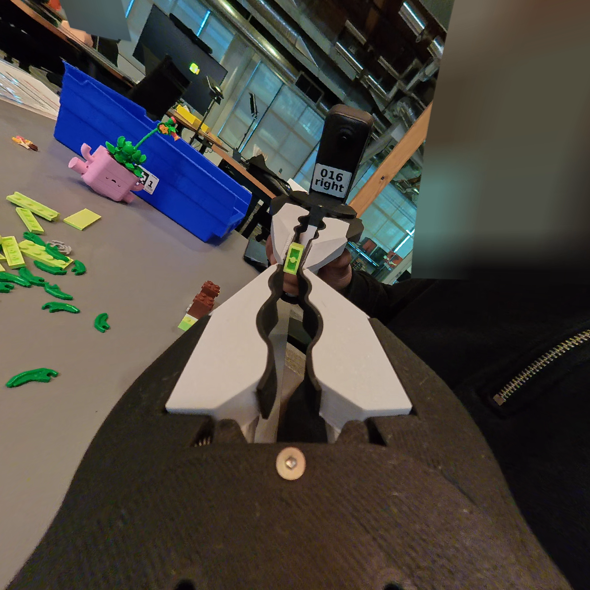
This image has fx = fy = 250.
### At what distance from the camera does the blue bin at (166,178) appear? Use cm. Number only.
39.9

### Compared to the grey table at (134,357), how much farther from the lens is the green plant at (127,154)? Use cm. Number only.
13.8

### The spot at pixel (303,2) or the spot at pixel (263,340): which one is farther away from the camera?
spot at pixel (303,2)

